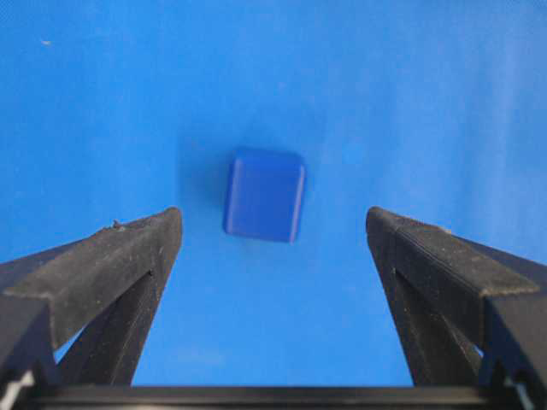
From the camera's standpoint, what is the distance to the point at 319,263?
12.66 inches

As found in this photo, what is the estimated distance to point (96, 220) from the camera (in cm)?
31.1

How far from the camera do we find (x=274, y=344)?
33.2cm

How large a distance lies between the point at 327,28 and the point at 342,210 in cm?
10.1

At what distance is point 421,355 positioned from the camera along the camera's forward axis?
12.5cm

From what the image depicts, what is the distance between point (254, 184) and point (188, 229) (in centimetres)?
5.9

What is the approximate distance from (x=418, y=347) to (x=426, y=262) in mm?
24

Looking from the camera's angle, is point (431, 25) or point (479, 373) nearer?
point (479, 373)

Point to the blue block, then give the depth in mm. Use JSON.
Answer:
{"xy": [263, 195], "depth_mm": 276}

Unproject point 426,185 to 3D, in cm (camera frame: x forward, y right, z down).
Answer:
(31.3, 9.3, -0.9)

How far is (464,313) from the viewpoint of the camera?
0.10 metres

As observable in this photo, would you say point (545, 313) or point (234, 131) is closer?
point (545, 313)

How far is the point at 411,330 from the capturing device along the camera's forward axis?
130 mm

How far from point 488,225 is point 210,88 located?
7.07 inches

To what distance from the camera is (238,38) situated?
29.0 cm

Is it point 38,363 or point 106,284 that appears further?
point 106,284

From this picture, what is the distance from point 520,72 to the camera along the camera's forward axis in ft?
0.98

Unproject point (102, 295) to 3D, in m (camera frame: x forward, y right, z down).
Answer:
(0.110, -0.033, 0.019)
